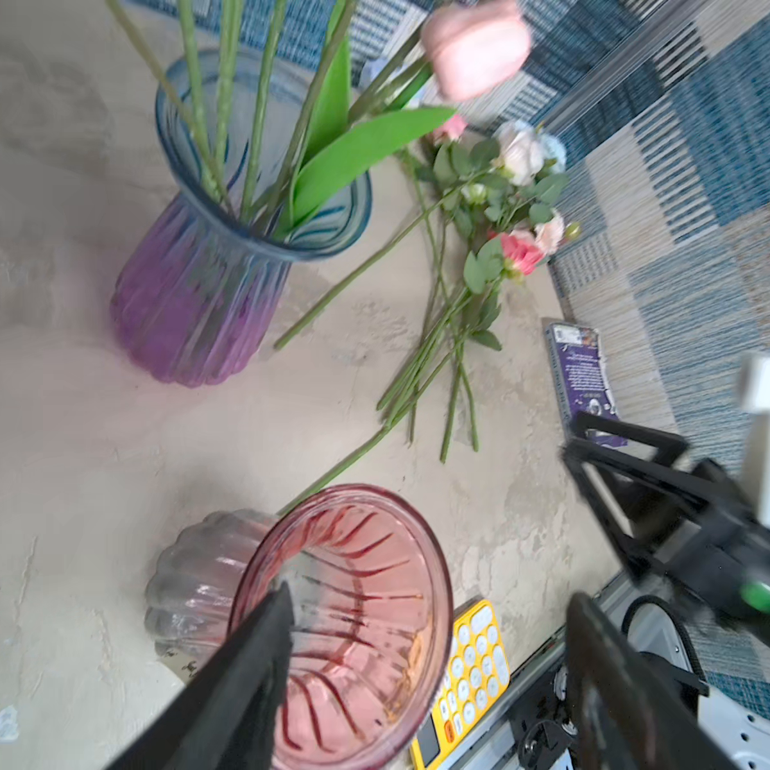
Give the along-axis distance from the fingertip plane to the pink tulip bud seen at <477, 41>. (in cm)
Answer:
15.4 centimetres
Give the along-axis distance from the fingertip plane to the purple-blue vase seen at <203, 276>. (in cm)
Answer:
18.1 centimetres
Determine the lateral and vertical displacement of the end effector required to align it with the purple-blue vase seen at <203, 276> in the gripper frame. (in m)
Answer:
left 0.125 metres and up 0.023 metres
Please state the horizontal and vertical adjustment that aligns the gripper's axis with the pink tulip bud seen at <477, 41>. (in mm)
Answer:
right 22 millimetres and up 122 millimetres
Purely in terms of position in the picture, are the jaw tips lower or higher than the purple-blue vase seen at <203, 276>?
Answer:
lower
